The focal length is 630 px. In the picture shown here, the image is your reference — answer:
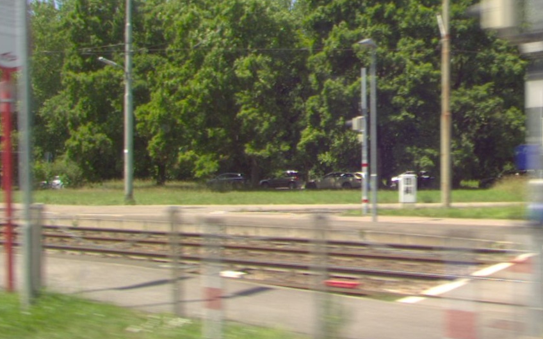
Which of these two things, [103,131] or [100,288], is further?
[103,131]

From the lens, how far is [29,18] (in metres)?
6.33

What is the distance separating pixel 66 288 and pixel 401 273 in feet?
14.2

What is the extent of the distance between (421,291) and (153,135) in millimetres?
47319

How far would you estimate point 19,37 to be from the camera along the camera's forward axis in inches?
297

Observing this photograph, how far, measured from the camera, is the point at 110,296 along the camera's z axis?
6816 millimetres

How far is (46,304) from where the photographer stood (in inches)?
244

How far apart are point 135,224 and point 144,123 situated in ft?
92.4

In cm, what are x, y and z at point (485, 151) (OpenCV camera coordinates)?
(1520, -126, 4292)

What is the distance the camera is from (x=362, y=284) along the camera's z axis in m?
8.87

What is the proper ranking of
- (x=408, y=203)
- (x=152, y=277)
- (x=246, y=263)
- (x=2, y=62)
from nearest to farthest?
(x=2, y=62) → (x=152, y=277) → (x=246, y=263) → (x=408, y=203)

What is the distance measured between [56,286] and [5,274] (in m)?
1.98

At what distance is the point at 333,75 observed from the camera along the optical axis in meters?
42.6

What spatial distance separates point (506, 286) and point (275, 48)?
3818 centimetres

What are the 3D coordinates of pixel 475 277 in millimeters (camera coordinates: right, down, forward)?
(2698, 1378, 7991)

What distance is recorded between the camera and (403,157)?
38.9m

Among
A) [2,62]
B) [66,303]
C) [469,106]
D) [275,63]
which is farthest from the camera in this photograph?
[275,63]

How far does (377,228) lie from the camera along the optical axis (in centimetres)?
1383

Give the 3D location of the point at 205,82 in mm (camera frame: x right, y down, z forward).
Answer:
(-3970, -5255, 41362)

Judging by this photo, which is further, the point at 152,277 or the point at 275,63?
the point at 275,63

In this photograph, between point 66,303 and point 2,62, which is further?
point 2,62

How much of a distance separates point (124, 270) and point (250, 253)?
13.2 feet

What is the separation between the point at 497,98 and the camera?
36.5 meters
